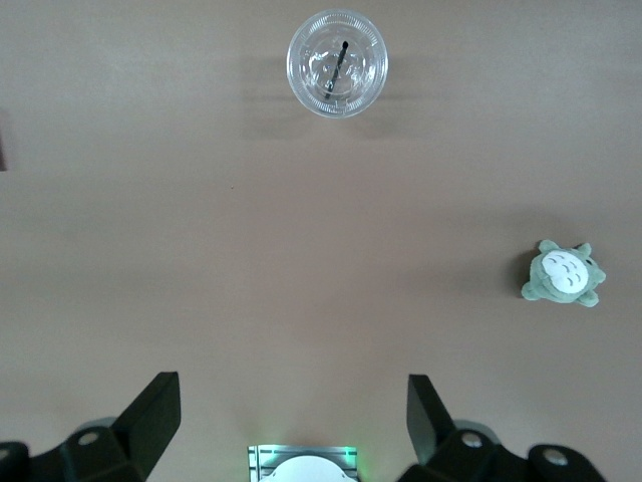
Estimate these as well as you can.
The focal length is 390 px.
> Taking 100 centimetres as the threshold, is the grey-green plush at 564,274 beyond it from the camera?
nope
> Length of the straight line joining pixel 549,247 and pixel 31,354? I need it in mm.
roughly 839 millimetres
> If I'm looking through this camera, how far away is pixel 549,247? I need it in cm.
roughly 56.4 centimetres
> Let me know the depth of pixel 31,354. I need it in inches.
roughly 25.2 inches
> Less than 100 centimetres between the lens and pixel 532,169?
yep
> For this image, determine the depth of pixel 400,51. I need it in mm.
roughly 503 millimetres
